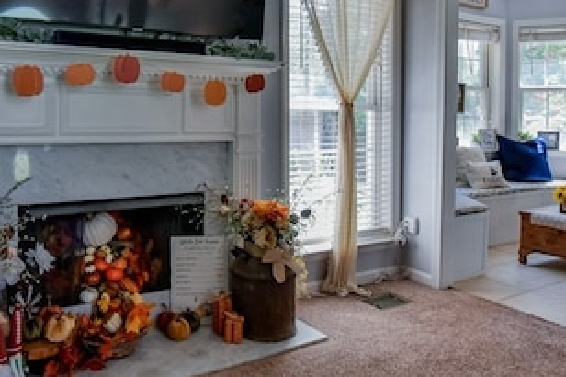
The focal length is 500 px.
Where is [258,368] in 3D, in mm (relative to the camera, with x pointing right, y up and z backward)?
(-142, -808, -2409)

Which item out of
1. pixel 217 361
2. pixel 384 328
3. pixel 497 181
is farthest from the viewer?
pixel 497 181

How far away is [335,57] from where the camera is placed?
323 cm

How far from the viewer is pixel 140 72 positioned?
2.34 m

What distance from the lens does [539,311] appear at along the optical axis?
3422 mm

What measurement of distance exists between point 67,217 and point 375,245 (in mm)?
2121

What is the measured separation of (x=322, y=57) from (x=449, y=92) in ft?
2.98

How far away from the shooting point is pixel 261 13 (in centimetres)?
280

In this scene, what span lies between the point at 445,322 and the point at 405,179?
1049 millimetres

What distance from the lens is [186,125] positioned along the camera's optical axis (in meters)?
2.63

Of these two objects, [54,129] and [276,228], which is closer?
[54,129]

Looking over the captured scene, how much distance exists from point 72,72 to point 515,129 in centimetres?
548

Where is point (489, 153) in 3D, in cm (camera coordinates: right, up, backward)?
(210, 42, -587)

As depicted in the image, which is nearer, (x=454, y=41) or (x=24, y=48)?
(x=24, y=48)

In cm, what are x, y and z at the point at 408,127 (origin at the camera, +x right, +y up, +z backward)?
(83, 45, -372)

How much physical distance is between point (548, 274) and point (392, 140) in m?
1.54

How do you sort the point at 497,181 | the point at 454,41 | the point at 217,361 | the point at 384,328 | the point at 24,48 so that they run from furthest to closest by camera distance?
1. the point at 497,181
2. the point at 454,41
3. the point at 384,328
4. the point at 217,361
5. the point at 24,48

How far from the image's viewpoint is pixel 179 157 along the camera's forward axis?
2684mm

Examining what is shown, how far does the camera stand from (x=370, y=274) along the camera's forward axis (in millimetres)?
3708

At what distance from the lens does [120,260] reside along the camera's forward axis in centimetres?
246

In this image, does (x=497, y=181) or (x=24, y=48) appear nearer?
(x=24, y=48)

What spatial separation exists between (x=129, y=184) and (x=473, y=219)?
252cm

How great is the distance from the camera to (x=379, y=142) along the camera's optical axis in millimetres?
3679
